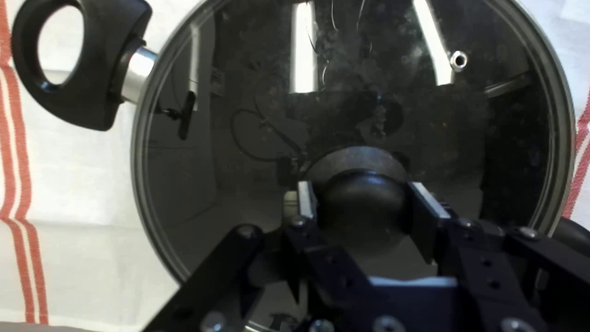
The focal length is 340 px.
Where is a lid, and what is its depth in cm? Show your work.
Location: (292, 81)
Endpoints: (133, 148), (568, 91)
Apparent span = sqrt((568 - 133)**2 + (148 - 91)**2) = 439 px
Physical span ~ 25.8 cm
Depth = focal length * physical span / apparent span = 340 * 25.8 / 439 = 20.0 cm
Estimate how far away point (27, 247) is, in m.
0.36
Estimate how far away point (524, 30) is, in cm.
18.5
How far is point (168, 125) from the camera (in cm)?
20.9
